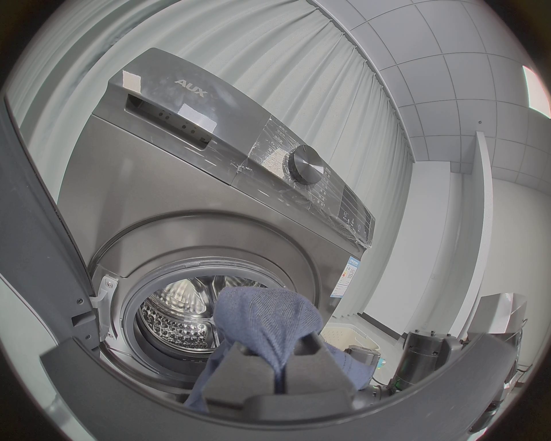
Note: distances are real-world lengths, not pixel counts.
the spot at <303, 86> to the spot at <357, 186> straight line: 34.4 inches
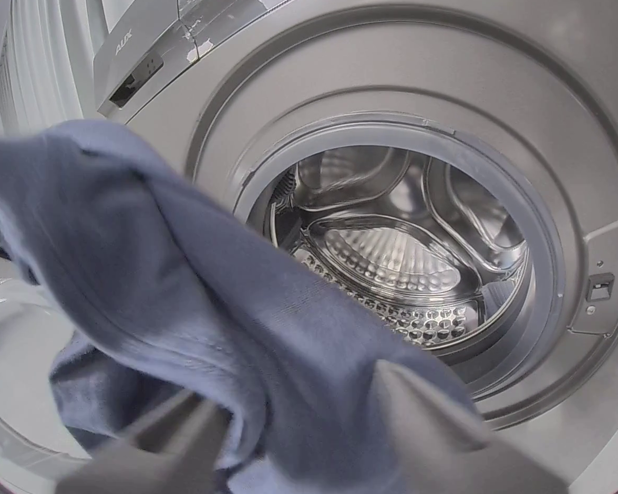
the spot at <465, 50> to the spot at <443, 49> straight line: 0.5 inches
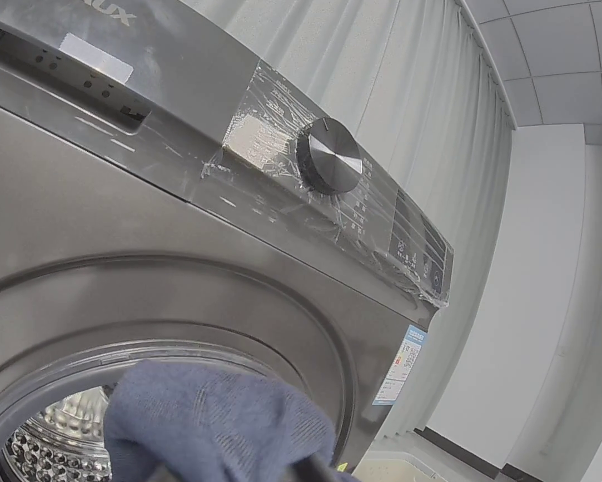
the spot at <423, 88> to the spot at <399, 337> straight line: 54.9 inches
